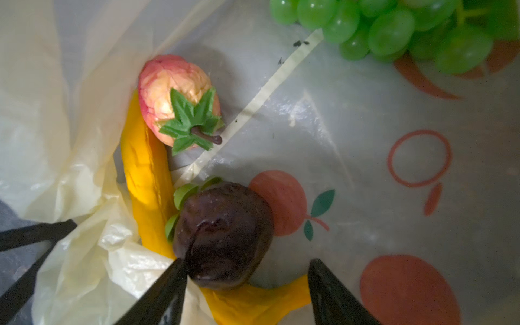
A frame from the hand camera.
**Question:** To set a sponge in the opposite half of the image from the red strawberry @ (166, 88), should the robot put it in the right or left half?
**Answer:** Right

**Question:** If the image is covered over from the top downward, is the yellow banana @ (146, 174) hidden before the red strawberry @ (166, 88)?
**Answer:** No

